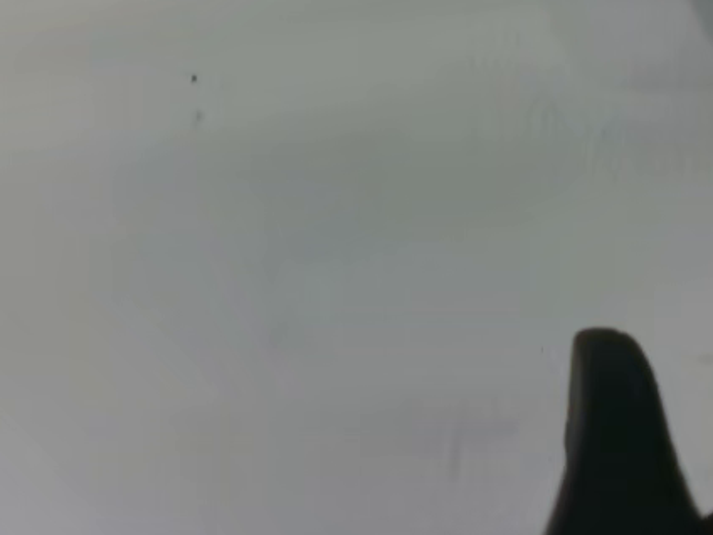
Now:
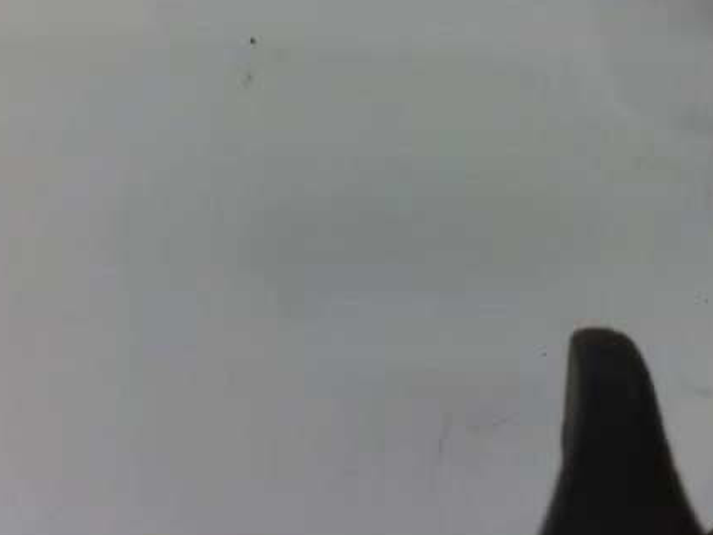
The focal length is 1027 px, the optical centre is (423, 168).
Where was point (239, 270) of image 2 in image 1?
[222, 318]
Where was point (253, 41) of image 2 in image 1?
[193, 75]
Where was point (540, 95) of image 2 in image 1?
[494, 80]
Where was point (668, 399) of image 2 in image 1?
[669, 373]
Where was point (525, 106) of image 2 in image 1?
[481, 95]
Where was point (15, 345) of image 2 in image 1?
[13, 435]
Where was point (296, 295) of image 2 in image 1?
[284, 333]
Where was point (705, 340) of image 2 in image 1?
[697, 306]
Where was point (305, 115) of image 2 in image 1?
[260, 144]
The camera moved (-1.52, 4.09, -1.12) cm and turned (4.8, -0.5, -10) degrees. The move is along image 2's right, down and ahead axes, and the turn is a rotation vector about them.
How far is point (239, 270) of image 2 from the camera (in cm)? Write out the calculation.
Same point in image 1: (222, 318)
Lens distortion: small
Without the rotation = (222, 318) rotated by (-4.8, 0.5, 10) degrees = (198, 369)
Disparity in y = 369 − 270 = 99 px
Pixels from centre = 369 − 168 = 201 px
Depth = (focal length × move down − pixels from centre × move ahead) ÷ disparity = (1027 × 4.09 − 201 × (-1.12)) ÷ 99 = (4200.43 − (-225.12)) ÷ 99 = 4425.55 ÷ 99 = 44.7 cm
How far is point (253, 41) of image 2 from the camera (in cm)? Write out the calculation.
Same point in image 1: (193, 75)
Lens distortion: small
Without the rotation = (193, 75) rotated by (-4.8, 0.5, 10) degrees = (216, 124)
Disparity in y = 124 − 41 = 83 px
Pixels from centre = 124 − 168 = -44 px
Depth = (focal length × move down − pixels from centre × move ahead) ÷ disparity = (1027 × 4.09 − (-44) × (-1.12)) ÷ 83 = (4200.43 − 49.28) ÷ 83 = 4151.15 ÷ 83 = 50.0 cm
